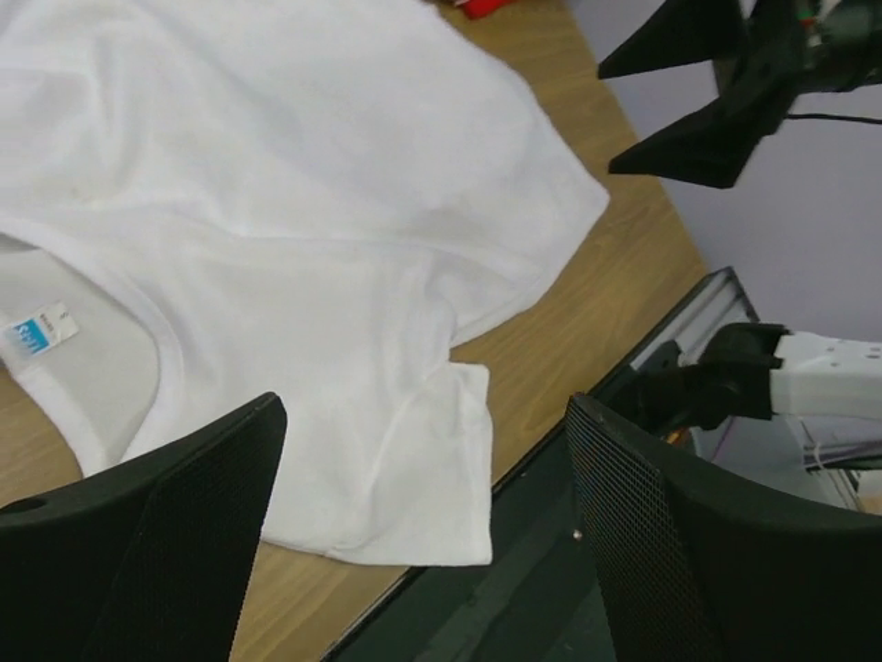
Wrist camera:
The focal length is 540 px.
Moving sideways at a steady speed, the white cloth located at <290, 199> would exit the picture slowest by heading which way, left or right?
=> Right
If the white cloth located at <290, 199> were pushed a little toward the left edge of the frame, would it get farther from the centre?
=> Yes
